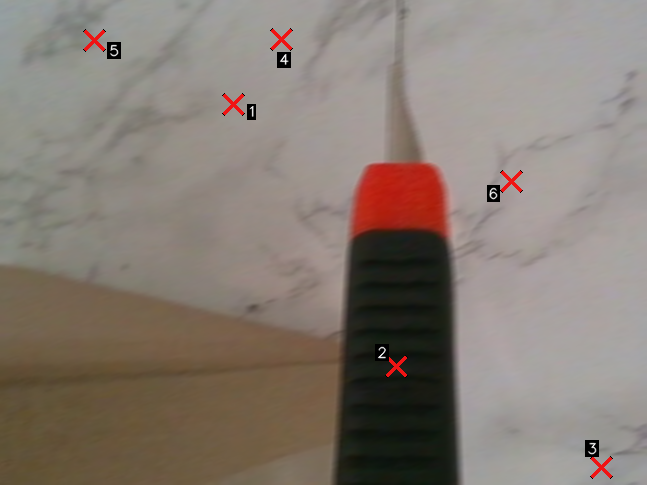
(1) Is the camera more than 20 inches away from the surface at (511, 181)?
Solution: No
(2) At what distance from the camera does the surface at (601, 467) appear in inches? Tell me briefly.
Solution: Somewhere near 8 inches.
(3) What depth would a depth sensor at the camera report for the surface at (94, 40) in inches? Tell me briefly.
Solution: Roughly 14 inches from the viewpoint.
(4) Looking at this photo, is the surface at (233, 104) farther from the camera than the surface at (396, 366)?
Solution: Yes
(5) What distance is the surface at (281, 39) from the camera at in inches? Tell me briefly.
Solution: Estimated at 12 inches.
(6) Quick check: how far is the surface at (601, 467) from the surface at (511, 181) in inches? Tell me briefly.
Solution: Straight line: 4 inches.
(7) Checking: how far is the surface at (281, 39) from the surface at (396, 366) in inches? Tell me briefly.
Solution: The distance is about 10 inches.
